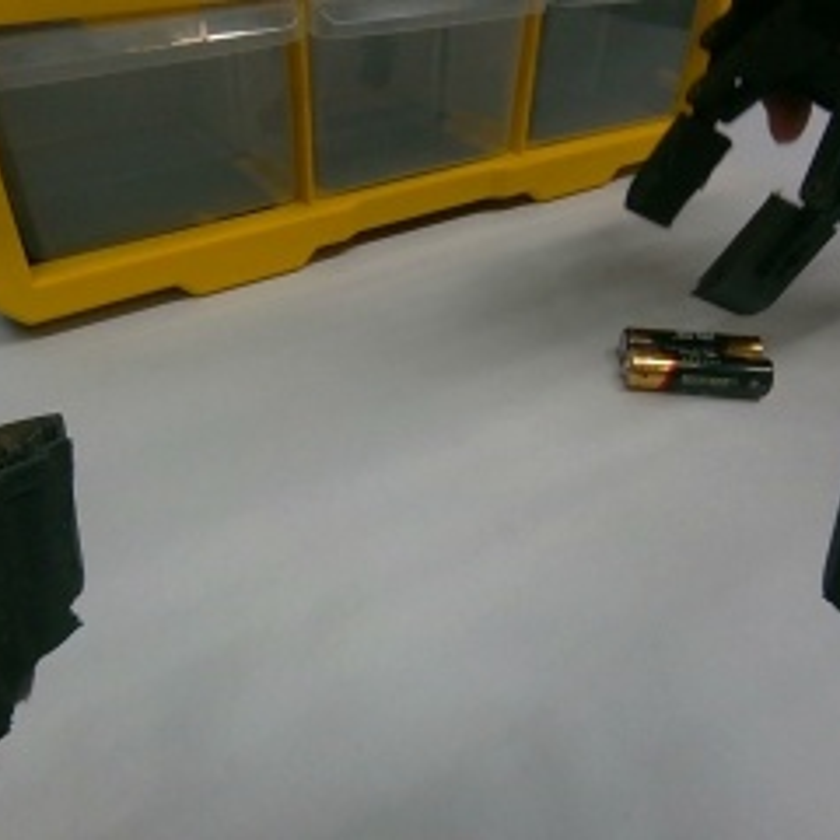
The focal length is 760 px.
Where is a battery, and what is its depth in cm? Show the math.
Position in the image: (677, 362)
Opposite edges: (620, 358), (770, 368)
Apparent span = sqrt((770 - 620)**2 + (368 - 358)**2) = 150 px
Actual span ~ 5.2 cm
Depth = focal length * actual span / apparent span = 760 * 5.2 / 150 = 26.3 cm
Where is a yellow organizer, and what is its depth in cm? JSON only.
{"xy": [155, 145], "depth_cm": 28.7}
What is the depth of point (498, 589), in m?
0.206
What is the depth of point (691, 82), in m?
0.421
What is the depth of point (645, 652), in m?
0.191
